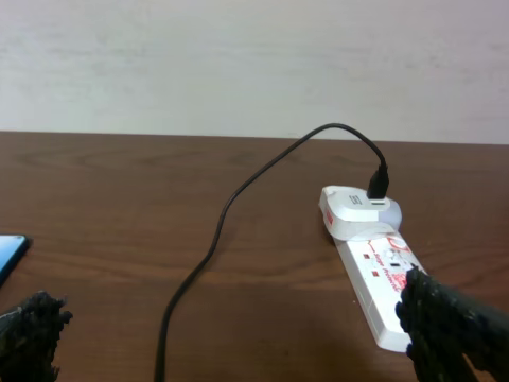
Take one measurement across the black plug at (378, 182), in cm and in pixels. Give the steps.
Actual span ≈ 3.4 cm
Edge pixels: (374, 199), (384, 165)
Span in pixels = √((384 − 374)² + (199 − 165)²) = 35 px
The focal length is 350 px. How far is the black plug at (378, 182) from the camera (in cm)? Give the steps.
Distance = focal length × actual span / span in pixels = 350 × 3.4 / 35 = 34.0 cm
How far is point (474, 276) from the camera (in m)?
0.332
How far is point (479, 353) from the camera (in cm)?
6.7
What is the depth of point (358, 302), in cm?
30.4
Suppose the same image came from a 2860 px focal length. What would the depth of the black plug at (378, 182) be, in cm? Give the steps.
Distance = focal length × actual span / span in pixels = 2860 × 3.4 / 35 = 277.8 cm
